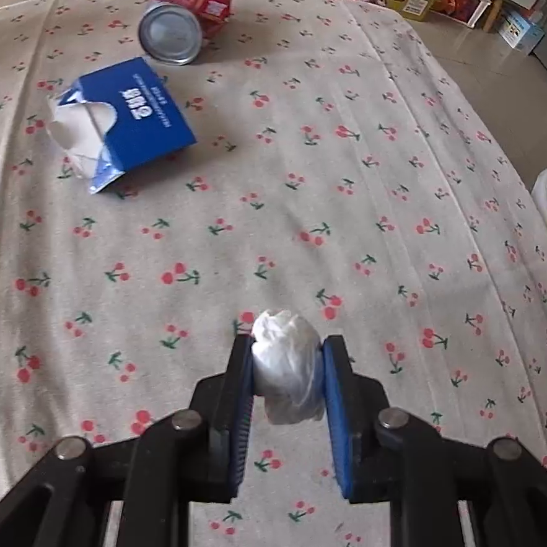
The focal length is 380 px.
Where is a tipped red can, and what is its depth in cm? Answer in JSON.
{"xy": [186, 18], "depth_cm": 22.1}
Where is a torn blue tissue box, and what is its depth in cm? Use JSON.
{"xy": [131, 117], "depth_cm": 19.8}
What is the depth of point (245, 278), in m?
0.195
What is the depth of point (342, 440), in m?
0.072
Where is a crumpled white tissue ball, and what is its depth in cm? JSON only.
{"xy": [287, 368], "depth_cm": 10.7}
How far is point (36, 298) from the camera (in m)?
0.160
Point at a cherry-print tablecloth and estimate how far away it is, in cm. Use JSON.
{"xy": [242, 210], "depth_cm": 21.1}
